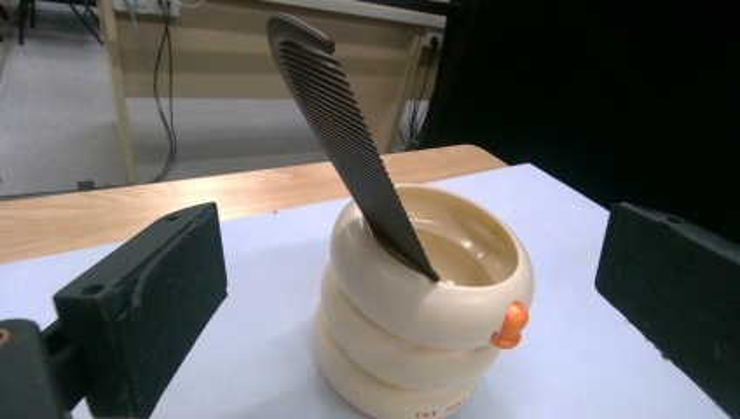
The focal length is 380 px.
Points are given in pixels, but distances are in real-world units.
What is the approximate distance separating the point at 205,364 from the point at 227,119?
2046 millimetres

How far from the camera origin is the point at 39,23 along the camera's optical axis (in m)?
2.756

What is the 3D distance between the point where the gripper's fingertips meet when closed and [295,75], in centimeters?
5.7

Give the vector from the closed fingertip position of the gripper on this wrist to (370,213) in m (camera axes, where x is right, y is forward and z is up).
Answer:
(-0.009, 0.044, 0.006)

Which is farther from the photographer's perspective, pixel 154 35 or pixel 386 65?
pixel 386 65

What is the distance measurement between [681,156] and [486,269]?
1.032 metres

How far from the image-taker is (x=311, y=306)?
0.844ft

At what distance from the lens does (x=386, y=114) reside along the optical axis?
1.867m

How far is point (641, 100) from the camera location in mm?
984

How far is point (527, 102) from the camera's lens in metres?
1.247

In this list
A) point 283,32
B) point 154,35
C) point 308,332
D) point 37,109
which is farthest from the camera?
point 37,109

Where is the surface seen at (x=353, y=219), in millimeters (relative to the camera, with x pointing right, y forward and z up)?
(-8, 182, -4)

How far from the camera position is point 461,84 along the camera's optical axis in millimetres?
1394

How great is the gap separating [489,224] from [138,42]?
1375 mm

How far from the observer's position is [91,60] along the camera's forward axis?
2.398 meters

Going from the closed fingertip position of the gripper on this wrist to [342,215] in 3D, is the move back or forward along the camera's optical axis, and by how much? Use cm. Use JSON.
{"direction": "forward", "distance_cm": 7.6}

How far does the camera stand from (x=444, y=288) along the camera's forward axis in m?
0.154

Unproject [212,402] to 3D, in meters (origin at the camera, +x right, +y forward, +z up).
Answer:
(-0.081, 0.193, -0.099)

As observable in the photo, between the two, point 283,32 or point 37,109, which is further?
point 37,109

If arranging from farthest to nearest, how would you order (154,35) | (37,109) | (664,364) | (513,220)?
(37,109) > (154,35) > (513,220) > (664,364)

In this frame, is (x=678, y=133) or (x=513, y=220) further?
(x=678, y=133)

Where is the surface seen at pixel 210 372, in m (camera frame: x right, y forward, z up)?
(-0.087, 0.206, -0.089)

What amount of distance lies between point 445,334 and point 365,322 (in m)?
0.038

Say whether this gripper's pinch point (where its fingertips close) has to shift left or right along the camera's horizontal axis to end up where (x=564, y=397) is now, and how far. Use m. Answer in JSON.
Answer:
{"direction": "right", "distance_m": 0.116}

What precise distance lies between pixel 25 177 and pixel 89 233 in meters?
1.529

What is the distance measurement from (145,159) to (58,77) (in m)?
1.112

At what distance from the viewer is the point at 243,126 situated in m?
2.011
